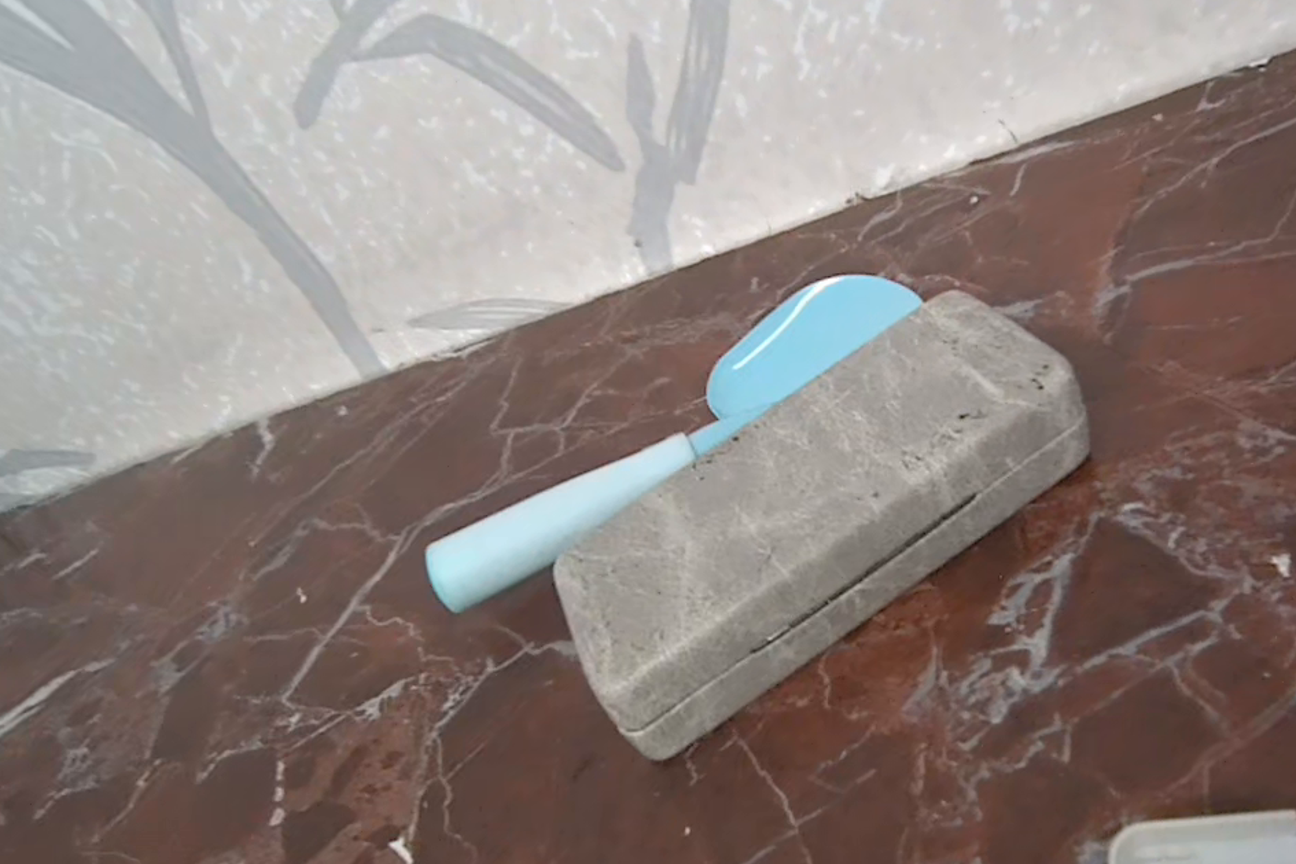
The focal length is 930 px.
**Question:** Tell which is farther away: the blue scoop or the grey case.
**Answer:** blue scoop

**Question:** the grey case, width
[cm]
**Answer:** 6.9

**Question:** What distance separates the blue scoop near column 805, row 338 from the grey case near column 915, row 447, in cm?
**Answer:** 10.4

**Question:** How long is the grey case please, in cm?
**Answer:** 15.9

